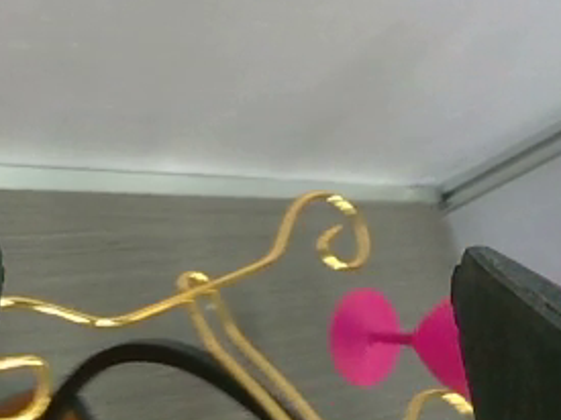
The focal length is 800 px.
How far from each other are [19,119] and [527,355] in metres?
0.53

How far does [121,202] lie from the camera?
0.68 meters

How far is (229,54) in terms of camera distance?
580mm

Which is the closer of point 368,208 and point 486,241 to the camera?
point 368,208

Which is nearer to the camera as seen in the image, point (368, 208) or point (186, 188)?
point (186, 188)

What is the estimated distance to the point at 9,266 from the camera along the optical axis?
0.59 meters

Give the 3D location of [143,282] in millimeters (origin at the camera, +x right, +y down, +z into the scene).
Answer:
(-114, 60, 666)

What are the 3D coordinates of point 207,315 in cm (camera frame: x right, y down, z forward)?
(-6.4, 9.0, 69.5)

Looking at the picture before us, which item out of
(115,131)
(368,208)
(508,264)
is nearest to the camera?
(508,264)

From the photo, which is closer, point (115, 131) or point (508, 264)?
point (508, 264)

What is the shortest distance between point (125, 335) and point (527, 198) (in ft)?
1.84

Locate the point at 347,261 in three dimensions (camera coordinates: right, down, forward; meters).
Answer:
(0.070, 0.053, 0.849)

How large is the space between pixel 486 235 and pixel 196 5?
2.056 feet

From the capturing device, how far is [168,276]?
685 millimetres

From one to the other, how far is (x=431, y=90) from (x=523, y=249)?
0.33 metres

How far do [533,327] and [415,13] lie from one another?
0.52 m

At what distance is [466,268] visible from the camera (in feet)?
0.47

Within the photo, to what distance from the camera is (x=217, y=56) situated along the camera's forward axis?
575mm

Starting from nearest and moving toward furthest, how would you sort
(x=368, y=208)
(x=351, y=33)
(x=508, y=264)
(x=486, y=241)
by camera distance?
1. (x=508, y=264)
2. (x=351, y=33)
3. (x=368, y=208)
4. (x=486, y=241)

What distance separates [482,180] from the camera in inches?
39.71

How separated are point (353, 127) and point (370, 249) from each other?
162 mm

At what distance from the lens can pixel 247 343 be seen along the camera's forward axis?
2.327ft

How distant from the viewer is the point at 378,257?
34.63 inches
